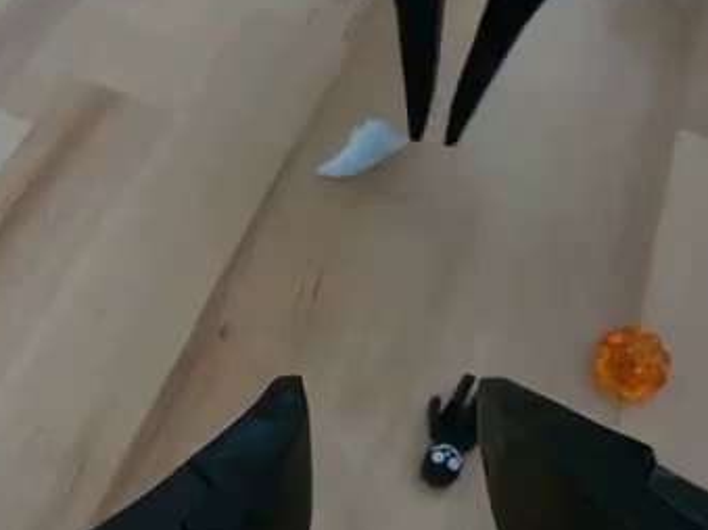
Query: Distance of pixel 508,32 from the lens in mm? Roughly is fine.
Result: 195
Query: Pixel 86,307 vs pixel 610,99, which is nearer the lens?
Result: pixel 86,307
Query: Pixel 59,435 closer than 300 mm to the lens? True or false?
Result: True
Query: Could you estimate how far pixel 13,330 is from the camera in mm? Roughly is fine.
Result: 215
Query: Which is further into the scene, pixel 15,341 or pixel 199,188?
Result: pixel 199,188
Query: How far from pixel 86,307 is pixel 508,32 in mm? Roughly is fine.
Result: 157
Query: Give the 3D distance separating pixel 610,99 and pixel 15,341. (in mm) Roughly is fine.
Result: 246
